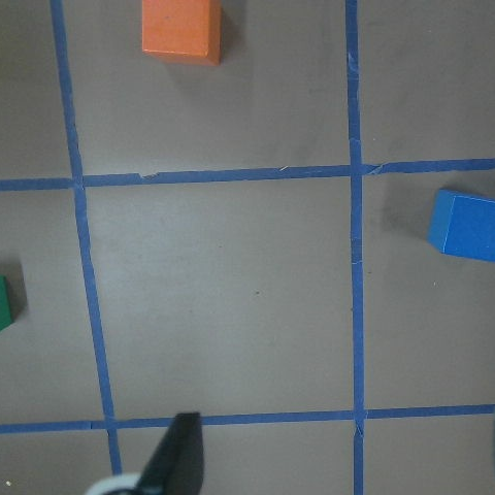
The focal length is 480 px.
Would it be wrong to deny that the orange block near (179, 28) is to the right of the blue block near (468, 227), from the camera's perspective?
No
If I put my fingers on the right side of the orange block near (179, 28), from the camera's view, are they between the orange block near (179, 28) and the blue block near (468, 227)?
Yes
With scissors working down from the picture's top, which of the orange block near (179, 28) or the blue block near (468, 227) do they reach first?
The orange block
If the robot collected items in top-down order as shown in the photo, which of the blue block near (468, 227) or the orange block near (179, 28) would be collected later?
The blue block
